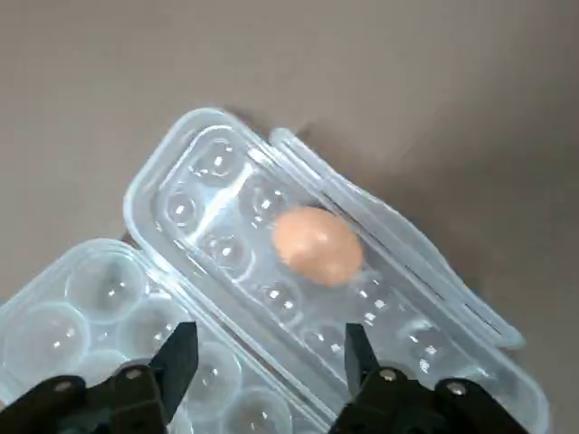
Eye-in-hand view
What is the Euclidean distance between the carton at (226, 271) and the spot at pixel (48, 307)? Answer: 12.3 cm
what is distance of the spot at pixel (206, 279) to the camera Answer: 25.4 cm
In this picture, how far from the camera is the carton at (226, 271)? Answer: 25.3 cm
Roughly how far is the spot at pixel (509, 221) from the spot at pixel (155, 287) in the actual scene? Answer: 24.3 cm
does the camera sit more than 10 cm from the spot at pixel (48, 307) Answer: yes
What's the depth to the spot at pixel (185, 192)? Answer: 25.2 cm
